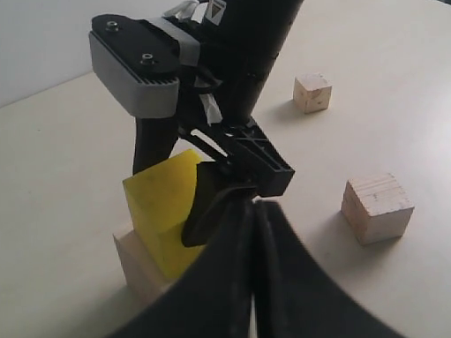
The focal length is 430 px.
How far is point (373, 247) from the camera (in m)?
0.449
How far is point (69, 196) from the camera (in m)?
0.497
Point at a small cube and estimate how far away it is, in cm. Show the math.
Pixel: (377, 209)
Edge pixels: (344, 215), (409, 199)
Apparent size = √((409 − 344)² + (215 − 199)²) = 67 px
Physical size ≈ 6.9 cm
Distance = focal length × physical size / apparent size = 430 × 6.9 / 67 = 44.3 cm
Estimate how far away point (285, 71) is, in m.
0.703
